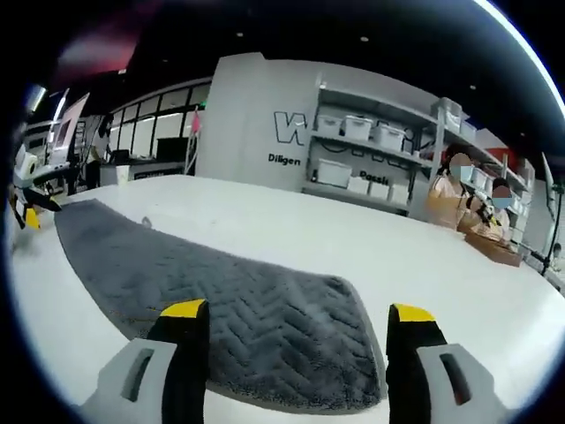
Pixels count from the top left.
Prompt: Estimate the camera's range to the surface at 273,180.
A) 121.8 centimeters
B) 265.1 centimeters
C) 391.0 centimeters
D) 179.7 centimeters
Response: B)

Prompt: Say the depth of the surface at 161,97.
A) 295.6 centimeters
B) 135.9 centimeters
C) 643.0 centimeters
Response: A)

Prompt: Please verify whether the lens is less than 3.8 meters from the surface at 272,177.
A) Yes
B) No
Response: A)

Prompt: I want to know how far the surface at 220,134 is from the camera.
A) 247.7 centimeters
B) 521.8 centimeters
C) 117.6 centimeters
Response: A)

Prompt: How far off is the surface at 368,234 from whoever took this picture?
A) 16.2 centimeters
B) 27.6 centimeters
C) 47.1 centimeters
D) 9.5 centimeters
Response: C)

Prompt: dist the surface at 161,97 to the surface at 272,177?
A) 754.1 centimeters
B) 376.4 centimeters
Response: B)

